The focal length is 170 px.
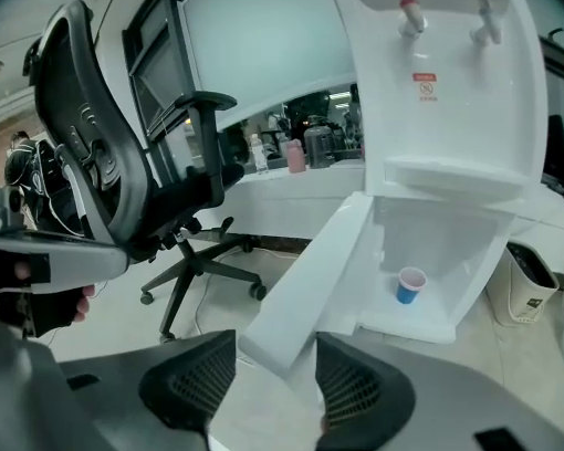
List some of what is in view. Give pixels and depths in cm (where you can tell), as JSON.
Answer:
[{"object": "water dispenser", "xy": [444, 93]}, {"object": "white cabinet door", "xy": [311, 274]}, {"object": "blue cup", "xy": [408, 285], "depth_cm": 32.9}]

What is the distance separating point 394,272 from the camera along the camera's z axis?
0.468m

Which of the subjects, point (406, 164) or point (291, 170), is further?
point (291, 170)

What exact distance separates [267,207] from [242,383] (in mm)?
674

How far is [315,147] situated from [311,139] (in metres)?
0.038

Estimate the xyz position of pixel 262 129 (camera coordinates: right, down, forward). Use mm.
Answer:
(-128, -656, 1078)

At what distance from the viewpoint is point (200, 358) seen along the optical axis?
2.25 inches

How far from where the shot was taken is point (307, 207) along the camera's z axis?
2.208ft

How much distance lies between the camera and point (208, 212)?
39.74 inches

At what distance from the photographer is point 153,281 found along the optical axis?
0.645 metres

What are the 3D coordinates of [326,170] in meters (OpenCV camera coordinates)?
(0.158, -0.196, 0.580)

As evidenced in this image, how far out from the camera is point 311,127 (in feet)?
2.208

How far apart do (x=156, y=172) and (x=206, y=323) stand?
1.788 m

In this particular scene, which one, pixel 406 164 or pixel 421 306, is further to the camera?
pixel 421 306

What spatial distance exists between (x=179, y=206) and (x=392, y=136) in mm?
473

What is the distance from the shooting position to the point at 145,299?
2.078 ft

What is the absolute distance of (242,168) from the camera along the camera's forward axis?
689 mm

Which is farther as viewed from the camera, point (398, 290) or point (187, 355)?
point (398, 290)
